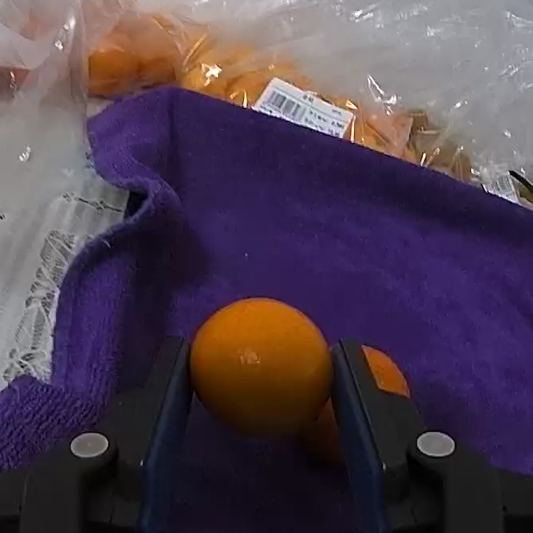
> Ranking the orange seen at <257, 359> and the purple towel by distance from the camera, which comes out farther?
the purple towel
> What would you say the width of the orange seen at <257, 359> is?
32 mm
